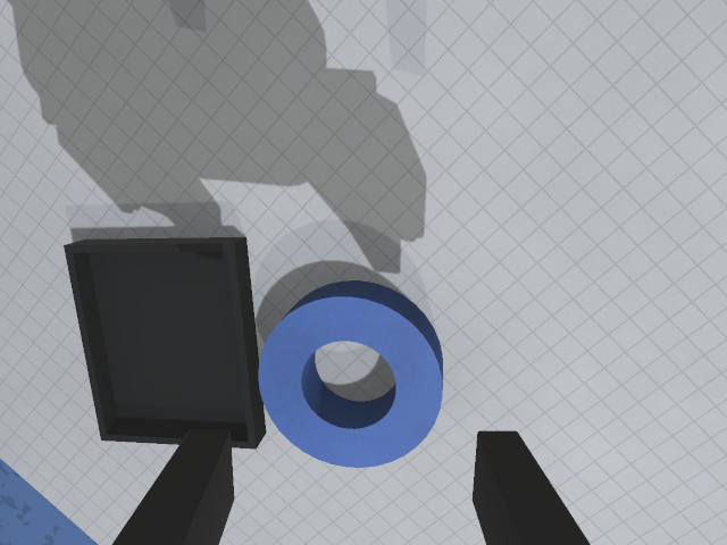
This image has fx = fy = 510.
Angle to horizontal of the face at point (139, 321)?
approximately 0°
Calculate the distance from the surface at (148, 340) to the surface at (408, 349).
approximately 0.102 metres
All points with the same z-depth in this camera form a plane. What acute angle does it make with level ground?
approximately 17°
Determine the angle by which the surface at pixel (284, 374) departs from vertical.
approximately 90°
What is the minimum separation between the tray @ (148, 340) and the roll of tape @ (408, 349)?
approximately 0.007 metres
